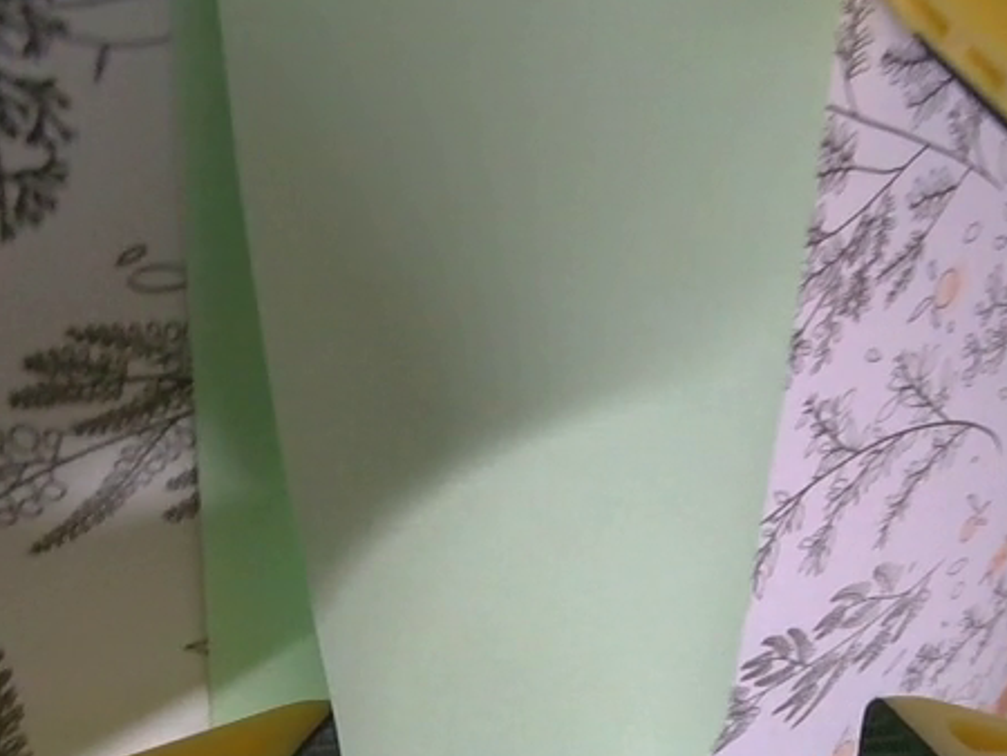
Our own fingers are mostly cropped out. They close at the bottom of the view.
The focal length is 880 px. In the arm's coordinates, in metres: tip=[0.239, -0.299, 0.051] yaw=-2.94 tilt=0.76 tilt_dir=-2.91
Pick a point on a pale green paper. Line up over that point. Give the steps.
Pale green paper: at (258, 591)
Going straight down, the gripper lands at: (443, 608)
Gap right in the image ≈ -0.021 m
Gap up in the image ≈ 0.010 m
Image right, in the arm's axes = (cos(yaw), sin(yaw)) = (cos(-2.94), sin(-2.94)) = (-0.980, -0.200)
Image up, in the arm's axes = (-sin(yaw), cos(yaw)) = (0.200, -0.980)
Move = gap right · image right + gap up · image up = -0.021 · (-0.980, -0.200) + 0.010 · (0.200, -0.980) = (0.023, -0.006) m
New position = tip + move = (0.239, -0.299) + (0.023, -0.006) = (0.262, -0.305) m
Distance to move = √(0.023² + (-0.006)²) = 0.024 m
Lined up to begin with (within 0.02 m)? 0.024 ≥ 0.02, so no
